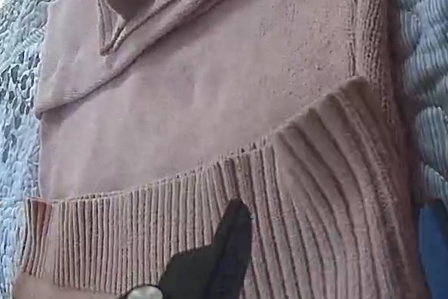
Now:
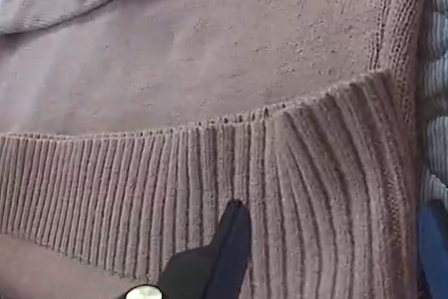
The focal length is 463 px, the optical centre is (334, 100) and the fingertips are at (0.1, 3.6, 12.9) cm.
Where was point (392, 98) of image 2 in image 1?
[368, 101]
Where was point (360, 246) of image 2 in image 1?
[362, 243]
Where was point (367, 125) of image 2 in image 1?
[348, 130]
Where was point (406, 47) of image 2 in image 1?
[377, 51]
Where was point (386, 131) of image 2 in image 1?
[364, 132]
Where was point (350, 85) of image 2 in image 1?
[327, 96]
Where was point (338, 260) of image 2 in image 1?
[347, 260]
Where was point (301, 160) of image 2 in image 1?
[301, 173]
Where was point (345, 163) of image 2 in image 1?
[337, 169]
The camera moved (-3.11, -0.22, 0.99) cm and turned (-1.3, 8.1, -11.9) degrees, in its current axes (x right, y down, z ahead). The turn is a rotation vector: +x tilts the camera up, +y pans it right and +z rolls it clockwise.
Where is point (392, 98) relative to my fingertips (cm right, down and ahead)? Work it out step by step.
Same point in image 1: (368, 101)
Lens distortion: small
Corrected for the turn = (368, 101) rotated by (1.3, -8.1, 11.9) degrees = (303, 91)
Parallax in x = 303 - 392 = -89 px
Pixels from centre = 303 - 334 = -31 px
Depth = (focal length × move right - pixels from centre × move ahead) / parallax = (463 × (-3.11) - (-31) × 0.99) / (-89) = (-1439.93 - (-30.69)) / (-89) = -1409.24 / (-89) = 15.8 cm
Right of the camera = (x - centre x) × depth / focal length = (392 - 334) × 15.8 / 463 = 2.0 cm
Down from the camera = (y - centre y) × depth / focal length = (98 - 100) × 15.8 / 463 = -0.1 cm
From the fingertips = (right, down, depth) - fingertips = (2.0, -0.1, 15.8) - (0.1, 3.6, 12.9) = (1.9, -3.7, 2.9) cm
If I closed now, would that point be between the fingertips? no
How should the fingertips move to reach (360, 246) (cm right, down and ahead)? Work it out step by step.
Same point in image 1: (362, 243)
Lens distortion: small
Corrected for the turn = (362, 243) rotated by (1.3, -8.1, 11.9) degrees = (268, 228)
Parallax in x = 268 - 360 = -92 px
Pixels from centre = 268 - 334 = -66 px
Depth = (focal length × move right - pixels from centre × move ahead) / parallax = (463 × (-3.11) - (-66) × 0.99) / (-92) = (-1439.93 - (-65.34)) / (-92) = -1374.59 / (-92) = 14.9 cm
Right of the camera ≈ 0.9 cm
Down from the camera ≈ 4.9 cm
From the fingertips = (right, down, depth) - fingertips = (0.9, 4.9, 14.9) - (0.1, 3.6, 12.9) = (0.8, 1.3, 2.0) cm
If I closed now, would that point be between the fingertips? no
